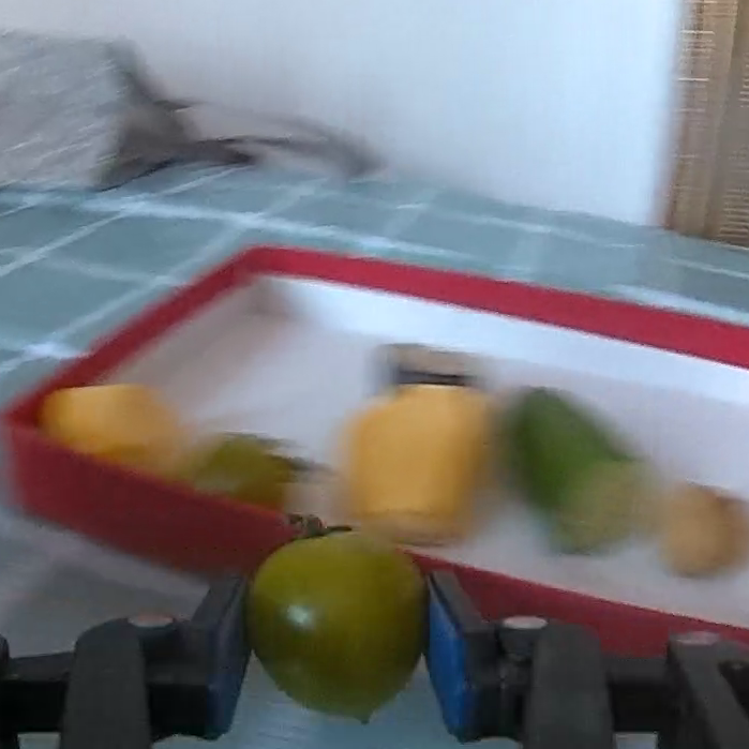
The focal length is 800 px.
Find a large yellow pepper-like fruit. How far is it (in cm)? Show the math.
Position in the image: (417, 451)
Endpoints: (343, 464), (488, 464)
Size in pixels = 488 - 343 = 145 px
Real size ≈ 4.5 cm
Distance from the camera = focal length * real size / size in pixels = 800 * 4.5 / 145 = 24.8 cm
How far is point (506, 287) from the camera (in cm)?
35.5
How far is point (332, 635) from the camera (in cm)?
12.1
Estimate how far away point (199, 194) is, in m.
0.593
